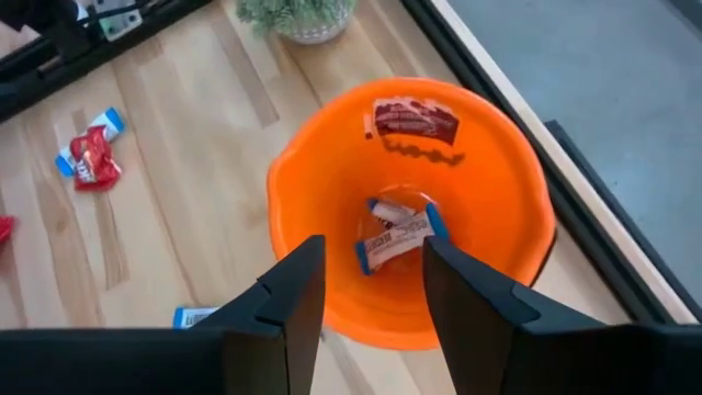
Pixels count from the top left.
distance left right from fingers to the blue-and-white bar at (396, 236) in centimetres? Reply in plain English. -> Relative to the jaws, the side-to-side position of the blue-and-white bar at (396, 236) is 3cm right.
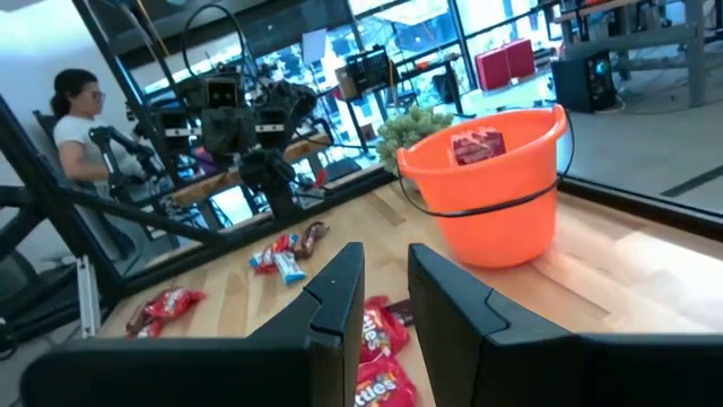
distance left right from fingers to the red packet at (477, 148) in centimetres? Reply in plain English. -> Relative to the jaws, the side-to-side position of the red packet at (477, 148) is 14cm right.
